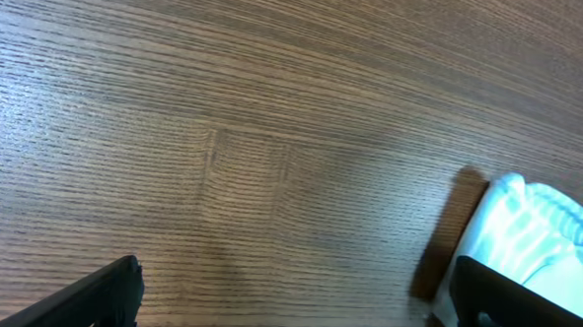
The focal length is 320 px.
3D dist the spot at (x=324, y=279) to the spot at (x=381, y=97) ... 10.3 cm
viewer distance to the spot at (x=93, y=199) ... 13.7 cm
the spot at (x=460, y=175) or the spot at (x=255, y=225) farther away ... the spot at (x=460, y=175)
distance the spot at (x=300, y=269) to the spot at (x=460, y=175) ... 11.3 cm
the spot at (x=324, y=279) depth (from camera) ... 17.0 cm
the spot at (x=300, y=269) depth (from camera) ... 16.6 cm
